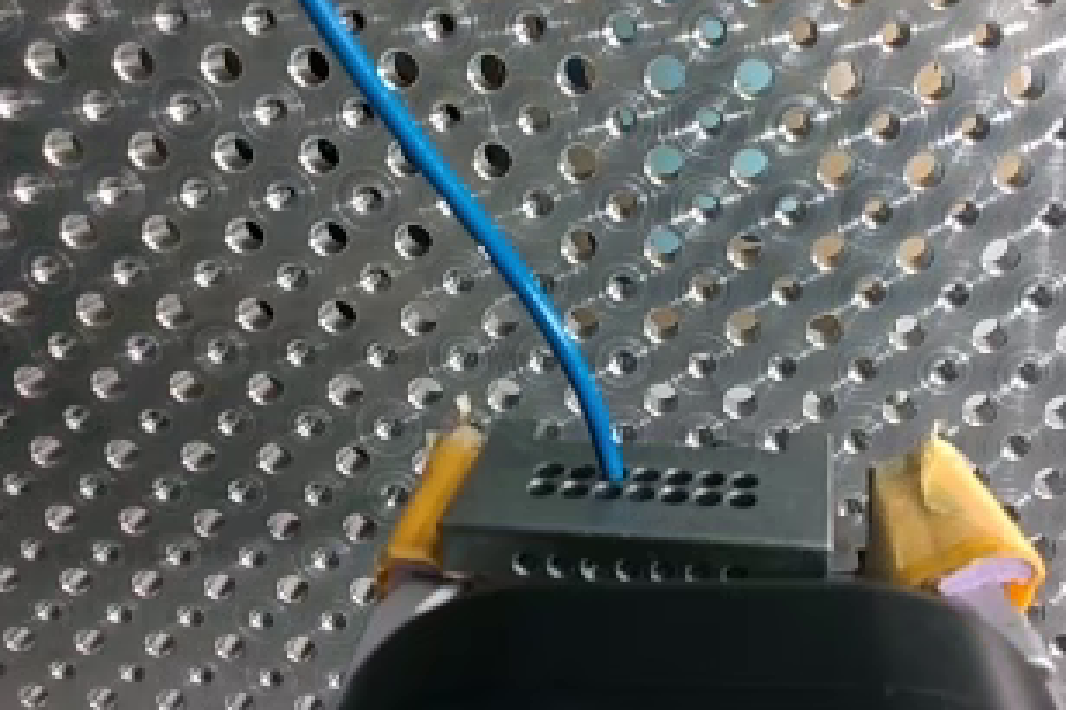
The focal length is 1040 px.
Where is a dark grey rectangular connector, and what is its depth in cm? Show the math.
Location: (718, 514)
Edge pixels: (459, 498), (829, 512)
Size in the image = √((829 − 459)² + (512 − 498)²) = 370 px
True size ≈ 4.0 cm
Distance from the camera = focal length × true size ÷ size in the image = 1040 × 4.0 ÷ 370 = 11.2 cm
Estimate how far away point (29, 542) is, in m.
0.29
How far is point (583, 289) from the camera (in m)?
0.26
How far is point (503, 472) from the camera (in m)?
0.12
